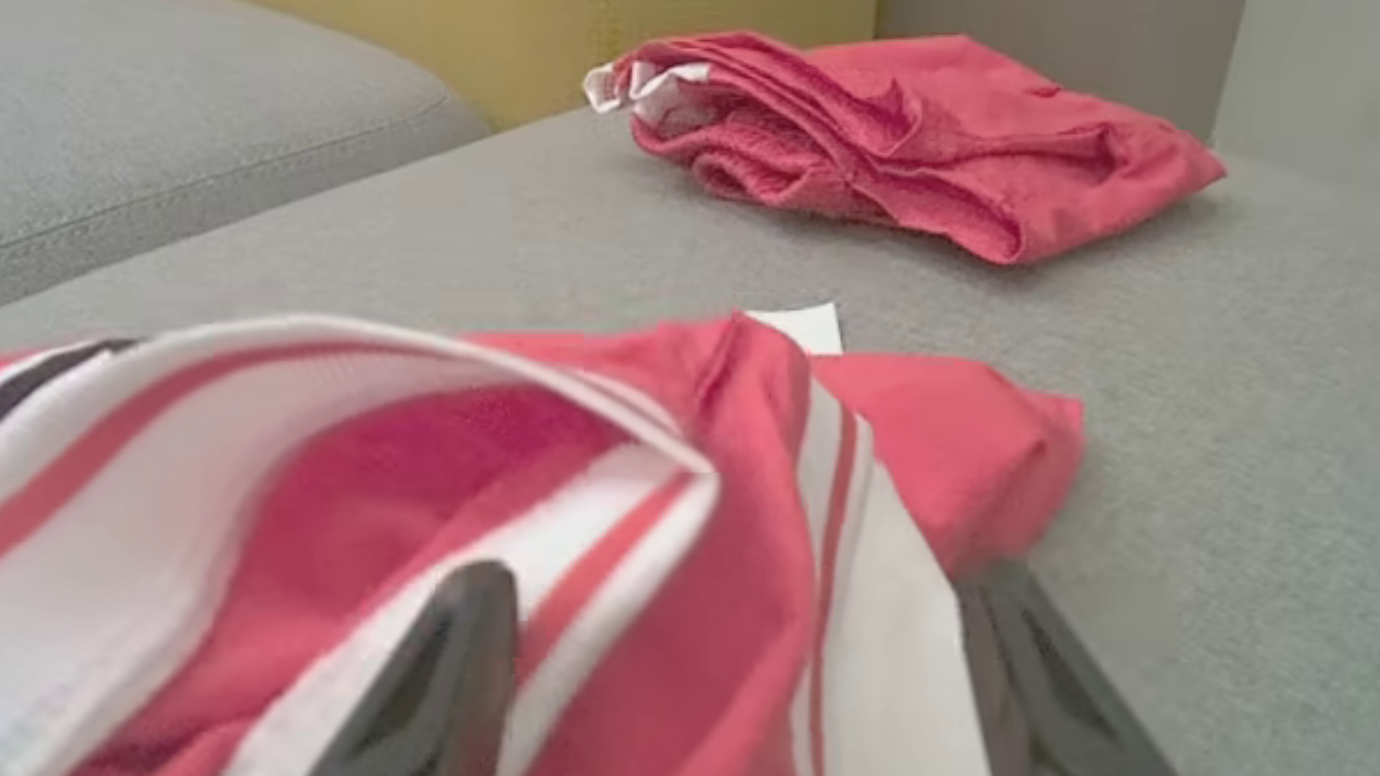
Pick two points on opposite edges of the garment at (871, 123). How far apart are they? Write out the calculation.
Actual span ≈ 19.4 cm
Edge pixels: (615, 60), (1175, 199)
Apparent span = √((1175 - 615)² + (199 - 60)²) = 577 px
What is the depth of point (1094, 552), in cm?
24.6
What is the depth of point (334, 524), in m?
0.116
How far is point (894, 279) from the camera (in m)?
0.342
